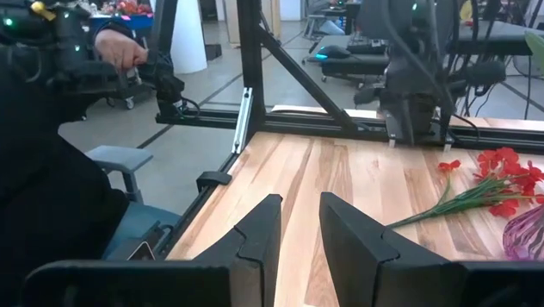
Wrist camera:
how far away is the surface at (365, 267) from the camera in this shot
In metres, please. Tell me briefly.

In this image, the depth of the surface at (365, 267) is roughly 0.066m.

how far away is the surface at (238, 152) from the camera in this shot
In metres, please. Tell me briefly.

In this image, the depth of the surface at (238, 152) is roughly 0.589m.

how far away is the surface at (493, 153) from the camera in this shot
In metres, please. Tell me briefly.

In this image, the depth of the surface at (493, 153) is roughly 0.496m.

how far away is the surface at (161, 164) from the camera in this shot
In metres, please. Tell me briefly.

In this image, the depth of the surface at (161, 164) is roughly 2.201m.

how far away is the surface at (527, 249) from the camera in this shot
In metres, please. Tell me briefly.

In this image, the depth of the surface at (527, 249) is roughly 0.314m.

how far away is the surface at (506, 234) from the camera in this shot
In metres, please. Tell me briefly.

In this image, the depth of the surface at (506, 234) is roughly 0.329m.

